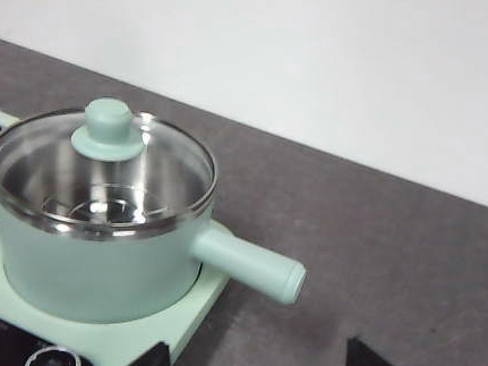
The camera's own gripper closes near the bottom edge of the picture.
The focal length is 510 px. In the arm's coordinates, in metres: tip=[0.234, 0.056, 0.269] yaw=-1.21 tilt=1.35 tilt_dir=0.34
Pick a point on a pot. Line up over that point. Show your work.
Pot: at (103, 188)
Spot straight below the gripper: below the image
Gap right in the image ≈ -0.107 m
Gap up in the image ≈ 0.270 m
Image right, in the arm's axes = (cos(yaw), sin(yaw)) = (cos(-1.21), sin(-1.21)) = (0.353, -0.936)
Image up, in the arm's axes = (-sin(yaw), cos(yaw)) = (0.936, 0.353)
Move = gap right · image right + gap up · image up = -0.107 · (0.353, -0.936) + 0.270 · (0.936, 0.353) = (0.215, 0.195) m
Target = tip + move = (0.234, 0.056) + (0.215, 0.195) = (0.449, 0.251) m
Length of the move = √(0.215² + 0.195²) = 0.290 m
Lined up to begin with (within 0.02 m)? 0.290 ≥ 0.02, so no
